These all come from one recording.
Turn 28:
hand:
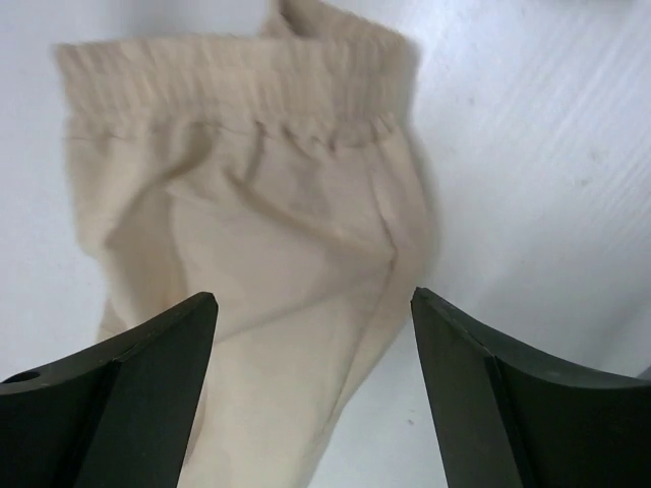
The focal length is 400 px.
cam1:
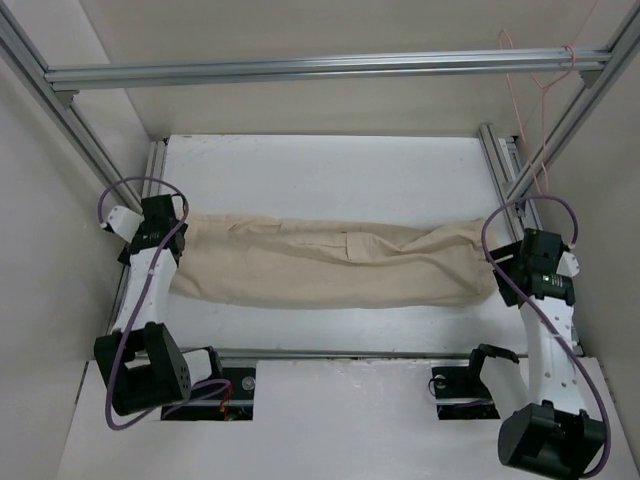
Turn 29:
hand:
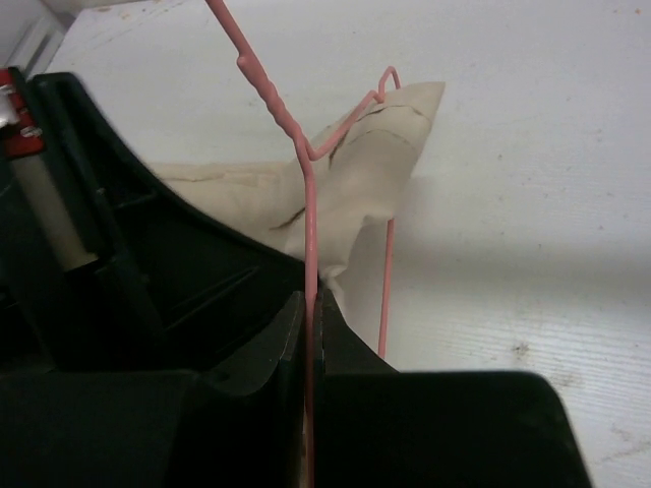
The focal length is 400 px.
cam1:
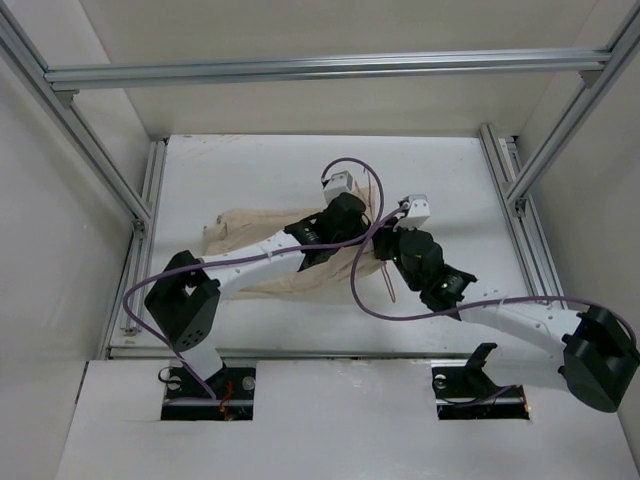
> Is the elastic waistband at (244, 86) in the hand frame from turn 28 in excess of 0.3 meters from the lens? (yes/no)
No
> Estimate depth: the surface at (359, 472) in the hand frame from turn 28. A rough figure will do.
The surface at (359, 472) in the hand frame from turn 28 sits about 0.32 meters away.
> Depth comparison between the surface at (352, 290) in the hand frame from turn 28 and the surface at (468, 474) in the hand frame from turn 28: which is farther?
The surface at (352, 290) in the hand frame from turn 28, by depth.
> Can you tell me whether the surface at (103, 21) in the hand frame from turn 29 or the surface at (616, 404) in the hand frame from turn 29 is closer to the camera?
Pretty sure it's the surface at (616, 404) in the hand frame from turn 29.
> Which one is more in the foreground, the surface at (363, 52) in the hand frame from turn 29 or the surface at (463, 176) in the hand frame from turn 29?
It's the surface at (463, 176) in the hand frame from turn 29.
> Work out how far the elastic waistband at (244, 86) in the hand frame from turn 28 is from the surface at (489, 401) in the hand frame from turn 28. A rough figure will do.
Approximately 0.19 meters.
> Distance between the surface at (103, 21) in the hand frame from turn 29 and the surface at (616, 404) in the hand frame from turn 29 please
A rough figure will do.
About 0.81 meters, straight-line.
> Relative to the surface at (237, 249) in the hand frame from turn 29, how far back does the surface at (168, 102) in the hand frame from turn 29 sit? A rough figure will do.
By about 0.36 meters.
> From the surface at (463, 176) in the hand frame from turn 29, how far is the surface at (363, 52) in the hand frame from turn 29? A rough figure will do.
0.20 meters
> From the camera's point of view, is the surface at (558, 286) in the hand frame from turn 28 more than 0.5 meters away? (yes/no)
No
